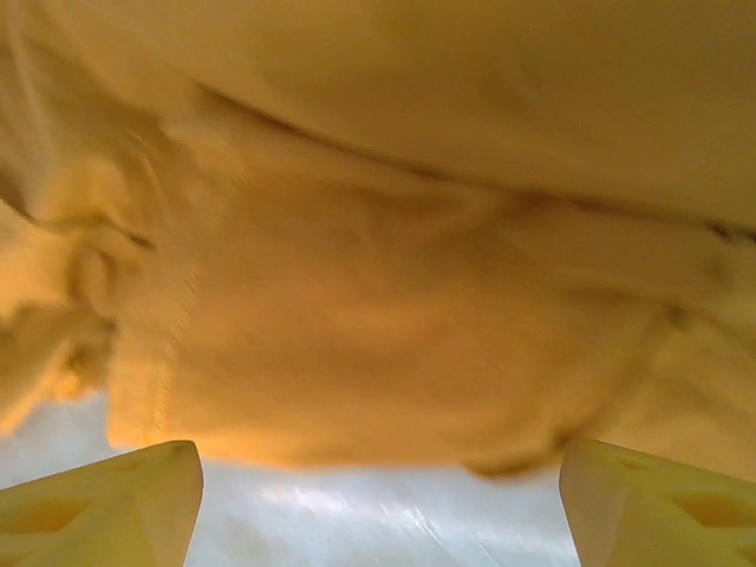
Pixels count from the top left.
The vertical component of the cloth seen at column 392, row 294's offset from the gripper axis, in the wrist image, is four millimetres up.
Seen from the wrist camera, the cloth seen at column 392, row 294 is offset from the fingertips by four millimetres right.
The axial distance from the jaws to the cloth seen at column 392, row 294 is sixty-seven millimetres.
